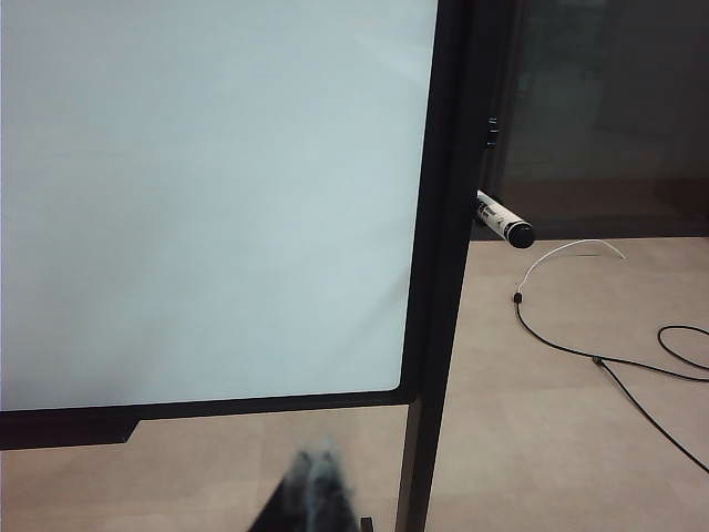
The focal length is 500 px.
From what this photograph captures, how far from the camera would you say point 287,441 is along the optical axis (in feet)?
4.083

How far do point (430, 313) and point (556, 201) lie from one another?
2.152 metres

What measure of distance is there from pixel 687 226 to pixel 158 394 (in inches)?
107.53

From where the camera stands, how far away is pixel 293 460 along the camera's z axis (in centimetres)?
119.4

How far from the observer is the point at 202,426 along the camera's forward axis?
1276 millimetres

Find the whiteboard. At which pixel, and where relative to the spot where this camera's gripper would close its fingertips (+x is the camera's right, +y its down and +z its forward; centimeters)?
[211, 200], offset (-9.1, -8.0, 24.1)

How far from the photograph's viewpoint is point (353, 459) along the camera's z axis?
3.957 feet

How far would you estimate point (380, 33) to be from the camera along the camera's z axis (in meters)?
0.296

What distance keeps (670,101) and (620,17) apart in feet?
1.492

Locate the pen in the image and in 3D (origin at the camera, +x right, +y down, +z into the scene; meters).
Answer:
[504,217], at (0.087, -0.028, 0.306)

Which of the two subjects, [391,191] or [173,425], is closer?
[391,191]

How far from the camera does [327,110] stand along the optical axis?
315 millimetres

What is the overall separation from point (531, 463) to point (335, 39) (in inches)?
46.10

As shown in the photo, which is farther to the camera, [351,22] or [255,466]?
[255,466]

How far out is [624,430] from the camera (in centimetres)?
131.6

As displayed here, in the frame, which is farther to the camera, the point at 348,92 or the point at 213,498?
the point at 213,498

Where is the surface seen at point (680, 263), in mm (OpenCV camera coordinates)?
(1409, -5, 2230)

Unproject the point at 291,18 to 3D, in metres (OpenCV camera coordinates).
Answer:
(-0.039, -0.140, 0.288)

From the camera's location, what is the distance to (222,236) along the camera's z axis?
1.150 ft
